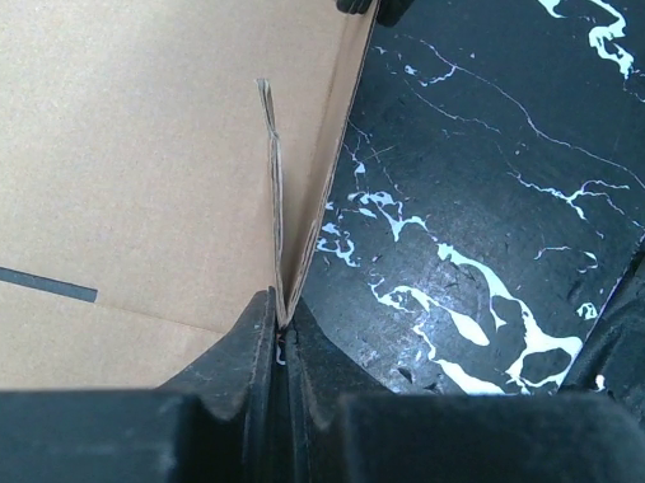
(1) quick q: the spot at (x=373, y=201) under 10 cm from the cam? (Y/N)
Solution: N
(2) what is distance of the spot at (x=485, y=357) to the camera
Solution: The camera is 16.8 cm from the spot at (x=485, y=357).
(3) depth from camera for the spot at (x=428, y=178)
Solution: Maybe 17.9 cm.
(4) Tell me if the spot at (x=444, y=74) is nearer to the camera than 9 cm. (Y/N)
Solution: N
